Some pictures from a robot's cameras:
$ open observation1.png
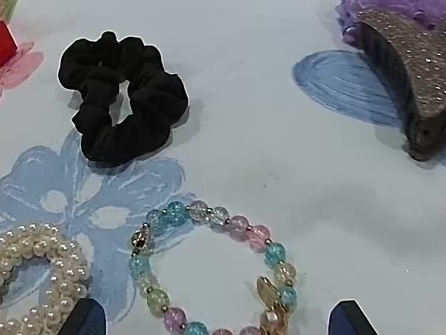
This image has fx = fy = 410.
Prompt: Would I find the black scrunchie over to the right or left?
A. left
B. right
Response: A

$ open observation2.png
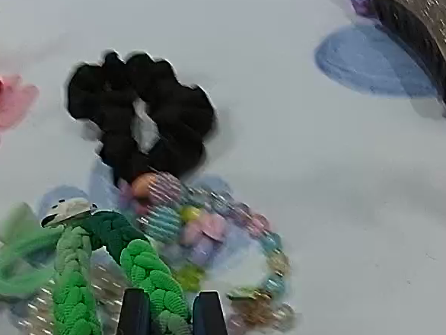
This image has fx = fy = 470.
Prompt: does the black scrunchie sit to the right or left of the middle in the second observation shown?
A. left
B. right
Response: A

